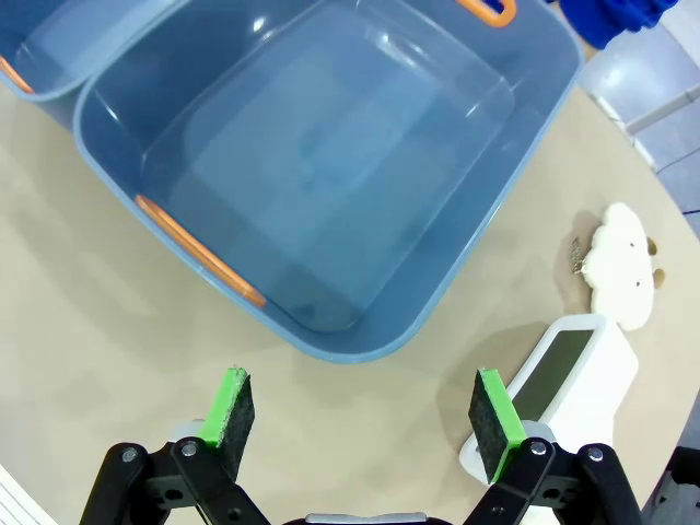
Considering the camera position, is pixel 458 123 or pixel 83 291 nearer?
pixel 83 291

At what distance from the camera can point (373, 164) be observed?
0.267m

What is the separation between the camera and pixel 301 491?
0.777 ft

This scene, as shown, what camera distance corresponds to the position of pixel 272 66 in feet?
0.864

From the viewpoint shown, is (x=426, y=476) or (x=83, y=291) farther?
(x=426, y=476)

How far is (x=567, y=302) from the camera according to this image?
0.289 meters

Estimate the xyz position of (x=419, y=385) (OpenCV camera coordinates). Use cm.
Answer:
(4.6, 8.0, 26.0)

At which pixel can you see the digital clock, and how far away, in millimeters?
(569,377), 215 millimeters

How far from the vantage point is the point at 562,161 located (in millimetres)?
306

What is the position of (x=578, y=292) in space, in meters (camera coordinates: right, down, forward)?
(0.187, 0.020, 0.292)

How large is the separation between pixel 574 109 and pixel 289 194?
11.04 inches

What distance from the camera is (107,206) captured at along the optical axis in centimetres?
23.9

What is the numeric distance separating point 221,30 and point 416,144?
15.7 cm

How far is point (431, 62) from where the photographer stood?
28.6 cm

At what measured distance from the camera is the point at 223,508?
0.234 feet

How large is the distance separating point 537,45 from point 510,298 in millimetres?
194

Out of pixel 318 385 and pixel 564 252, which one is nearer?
pixel 318 385
